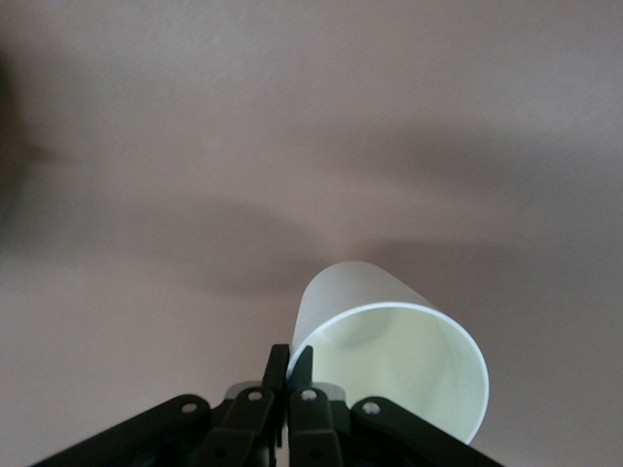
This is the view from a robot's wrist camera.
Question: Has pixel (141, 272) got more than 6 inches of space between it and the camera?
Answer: Yes.

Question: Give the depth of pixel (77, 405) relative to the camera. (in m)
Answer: About 0.350 metres.

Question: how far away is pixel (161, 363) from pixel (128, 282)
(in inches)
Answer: About 3.1 inches.

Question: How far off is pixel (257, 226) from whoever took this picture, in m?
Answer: About 0.275 metres.

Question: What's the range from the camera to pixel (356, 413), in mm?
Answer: About 108 millimetres.

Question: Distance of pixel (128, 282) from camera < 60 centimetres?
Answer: Yes.

